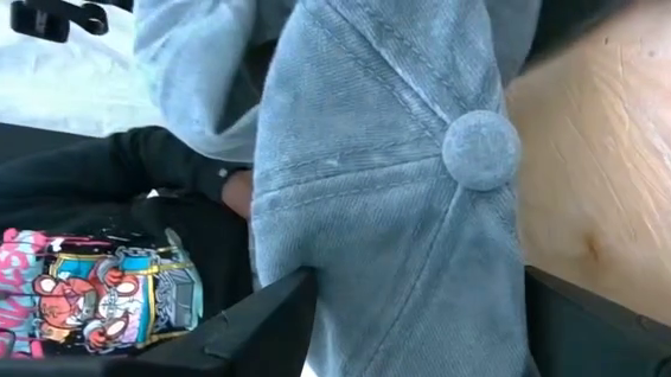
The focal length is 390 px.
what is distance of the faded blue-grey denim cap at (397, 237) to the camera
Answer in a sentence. It's roughly 10 cm from the lens.
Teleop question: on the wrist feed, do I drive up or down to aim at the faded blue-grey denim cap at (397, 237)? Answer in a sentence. The answer is up.
